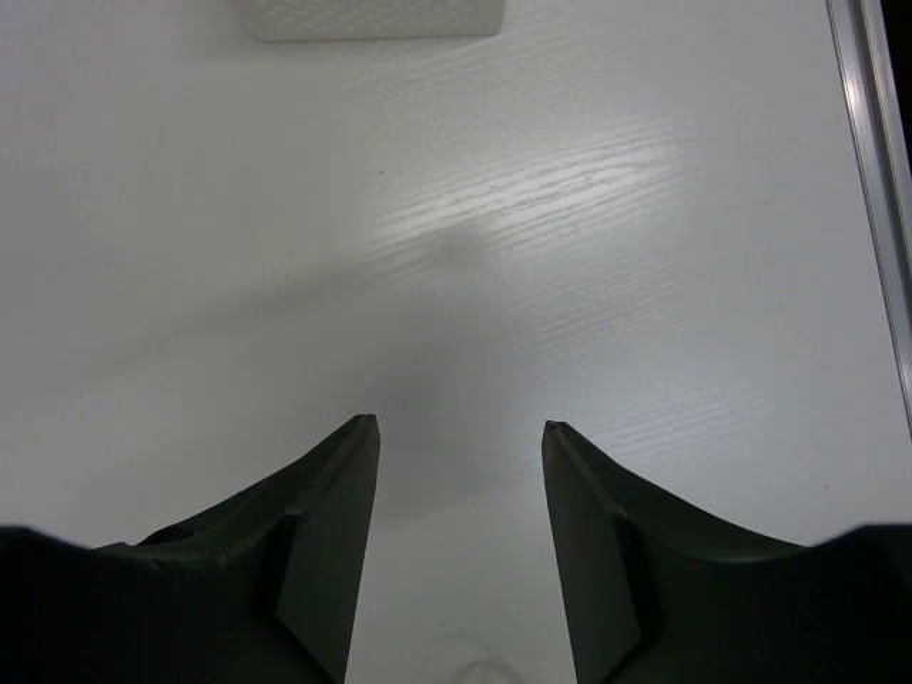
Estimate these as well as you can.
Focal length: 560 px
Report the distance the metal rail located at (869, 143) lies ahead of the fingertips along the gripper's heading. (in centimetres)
Approximately 18.1 centimetres.
